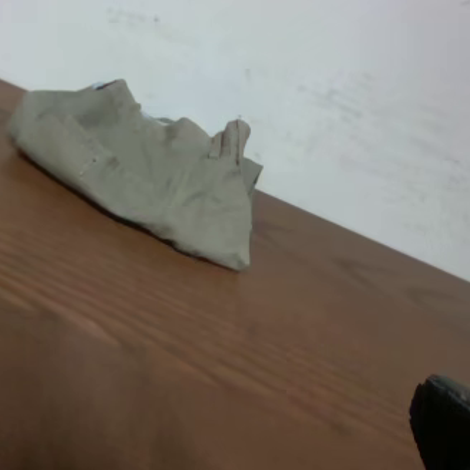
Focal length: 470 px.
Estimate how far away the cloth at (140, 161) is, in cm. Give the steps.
True size ≈ 25.1 cm
Edge pixels: (11, 118), (250, 199)
Size in the image = sqrt((250 - 11)^2 + (199 - 118)^2) = 252 px
Distance from the camera = focal length * true size / size in the image = 470 * 25.1 / 252 = 46.8 cm
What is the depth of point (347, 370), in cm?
39.7
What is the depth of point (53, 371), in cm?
28.9
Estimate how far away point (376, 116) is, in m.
0.564
